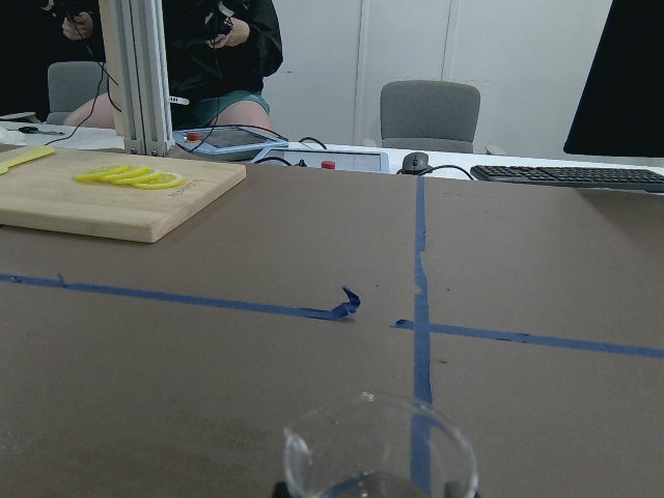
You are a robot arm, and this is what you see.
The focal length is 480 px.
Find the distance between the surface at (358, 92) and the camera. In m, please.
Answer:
2.50
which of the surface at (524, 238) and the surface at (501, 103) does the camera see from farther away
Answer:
surface at (501, 103)
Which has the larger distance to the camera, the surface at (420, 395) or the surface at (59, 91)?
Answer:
surface at (59, 91)
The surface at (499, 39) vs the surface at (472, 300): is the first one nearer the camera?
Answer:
No
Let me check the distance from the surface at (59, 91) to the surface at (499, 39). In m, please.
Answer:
2.21
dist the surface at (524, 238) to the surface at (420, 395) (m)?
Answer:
0.28
